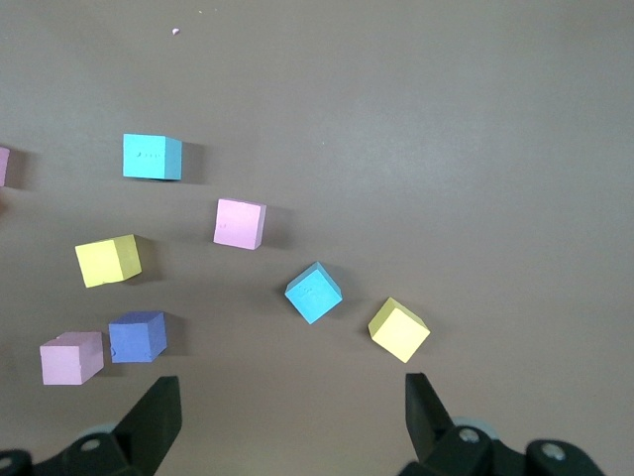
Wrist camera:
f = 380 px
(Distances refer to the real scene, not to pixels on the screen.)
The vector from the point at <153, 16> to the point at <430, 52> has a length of 411 millimeters.
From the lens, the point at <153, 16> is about 559 millimeters away.
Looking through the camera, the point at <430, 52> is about 558 millimeters away.
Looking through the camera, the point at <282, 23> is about 557 millimeters away.
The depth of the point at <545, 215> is 587 millimeters.
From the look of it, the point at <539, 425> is 633 millimeters from the camera.
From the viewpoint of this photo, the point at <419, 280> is 604 millimeters away.
